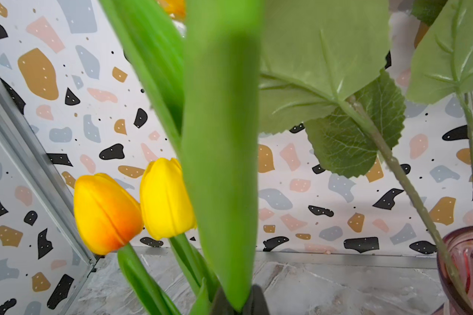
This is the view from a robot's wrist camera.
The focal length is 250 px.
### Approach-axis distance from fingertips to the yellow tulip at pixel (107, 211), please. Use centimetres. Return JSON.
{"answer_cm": 4.6}

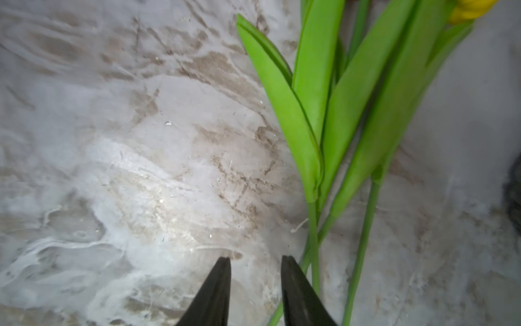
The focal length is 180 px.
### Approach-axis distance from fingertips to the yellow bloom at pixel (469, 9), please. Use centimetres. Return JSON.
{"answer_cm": 6.0}

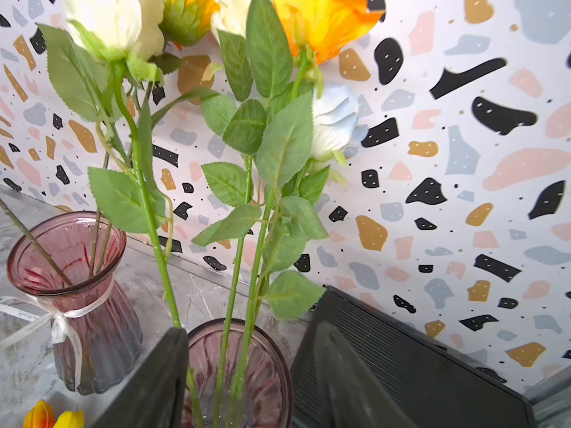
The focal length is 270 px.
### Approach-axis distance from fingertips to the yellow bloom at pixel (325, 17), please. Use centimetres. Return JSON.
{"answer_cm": 14.6}

